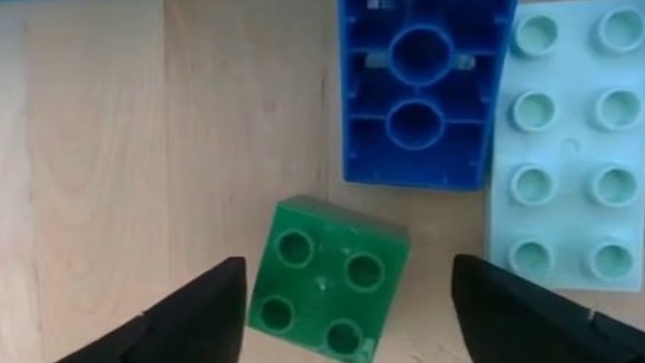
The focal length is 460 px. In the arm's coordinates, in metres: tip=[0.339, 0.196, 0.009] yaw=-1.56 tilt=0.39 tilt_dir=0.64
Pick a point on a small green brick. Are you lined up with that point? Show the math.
Small green brick: at (326, 282)
Spot straight below the gripper: (346, 270)
Error right in the picture ≈ -0.004 m
Error up in the picture ≈ -0.001 m
Picture right, in the arm's axes = (cos(yaw), sin(yaw)) = (cos(-1.56), sin(-1.56)) = (0.011, -1.000)
Picture up, in the arm's axes = (-sin(yaw), cos(yaw)) = (1.000, 0.011)
Move = error right × picture right + error up × picture up = -0.004 × (0.011, -1.000) + (-0.001) × (1.000, 0.011) = (-0.001, 0.004) m
Target = tip + move = (0.339, 0.196) + (-0.001, 0.004) = (0.338, 0.200) m
Length of the move = √((-0.001)² + 0.004²) = 0.004 m
Lined up (within 0.02 m)? 0.004 < 0.02, so yes
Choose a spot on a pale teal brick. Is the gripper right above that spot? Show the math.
Pale teal brick: at (573, 143)
Spot straight below the gripper: (346, 270)
Error right in the picture ≈ 0.048 m
Error up in the picture ≈ 0.029 m
Picture right, in the arm's axes = (cos(yaw), sin(yaw)) = (cos(-1.56), sin(-1.56)) = (0.011, -1.000)
Picture up, in the arm's axes = (-sin(yaw), cos(yaw)) = (1.000, 0.011)
Move = error right × picture right + error up × picture up = 0.048 × (0.011, -1.000) + 0.029 × (1.000, 0.011) = (0.030, -0.048) m
Target = tip + move = (0.339, 0.196) + (0.030, -0.048) = (0.369, 0.148) m
Length of the move = √(0.030² + (-0.048)²) = 0.057 m
Lined up (within 0.02 m)? 0.057 ≥ 0.02, so no
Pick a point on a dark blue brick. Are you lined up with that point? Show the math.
Dark blue brick: at (428, 68)
Spot straight below the gripper: (346, 270)
Error right in the picture ≈ 0.018 m
Error up in the picture ≈ 0.045 m
Picture right, in the arm's axes = (cos(yaw), sin(yaw)) = (cos(-1.56), sin(-1.56)) = (0.011, -1.000)
Picture up, in the arm's axes = (-sin(yaw), cos(yaw)) = (1.000, 0.011)
Move = error right × picture right + error up × picture up = 0.018 × (0.011, -1.000) + 0.045 × (1.000, 0.011) = (0.045, -0.018) m
Target = tip + move = (0.339, 0.196) + (0.045, -0.018) = (0.384, 0.178) m
Length of the move = √(0.045² + (-0.018)²) = 0.048 m
Lined up (within 0.02 m)? 0.048 ≥ 0.02, so no
